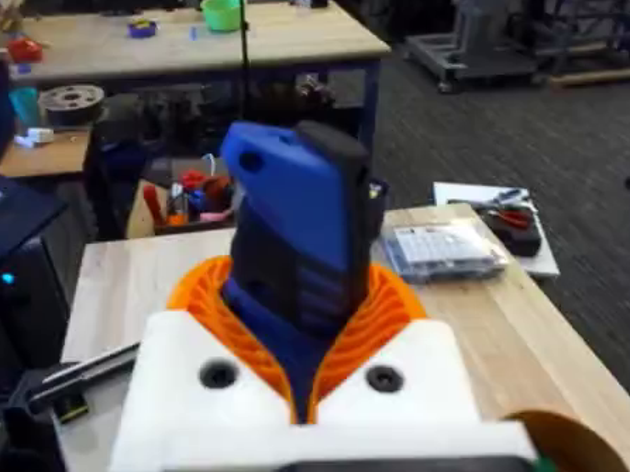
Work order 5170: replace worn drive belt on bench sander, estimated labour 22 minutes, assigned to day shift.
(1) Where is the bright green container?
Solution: It is on the table at the back of the room.
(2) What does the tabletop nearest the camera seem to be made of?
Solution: Light-coloured wood
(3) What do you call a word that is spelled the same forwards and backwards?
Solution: A word spelled the same in both directions is called a palindrome.
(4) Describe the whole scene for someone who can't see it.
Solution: A gripper with white and orange fingers is holding a blurry blue and black object above a wooden table. A box of colourful tools and odds and ends, a clear flat case and a few other items are around it. Behind are another table with small containers on it and a dark carpeted floor.
(5) Depth-wise, which is further back, the spot @ [293, 226] or the spot at pixel [3, 157]? Return JSON.
Solution: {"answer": "spot at pixel [3, 157]"}
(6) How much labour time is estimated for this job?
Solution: The estimated labour time is 22 minutes.
